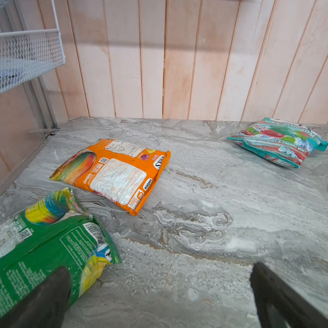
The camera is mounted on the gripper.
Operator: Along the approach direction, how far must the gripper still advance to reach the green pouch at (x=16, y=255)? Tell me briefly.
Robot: About 6.0 centimeters along the axis.
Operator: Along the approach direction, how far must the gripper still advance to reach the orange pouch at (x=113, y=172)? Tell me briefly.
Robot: About 17.8 centimeters along the axis.
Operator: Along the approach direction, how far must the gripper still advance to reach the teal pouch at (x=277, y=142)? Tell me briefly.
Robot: About 25.8 centimeters along the axis.
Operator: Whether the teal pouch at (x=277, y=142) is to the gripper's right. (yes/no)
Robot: yes
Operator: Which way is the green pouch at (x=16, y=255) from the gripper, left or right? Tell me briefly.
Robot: The green pouch at (x=16, y=255)? left.
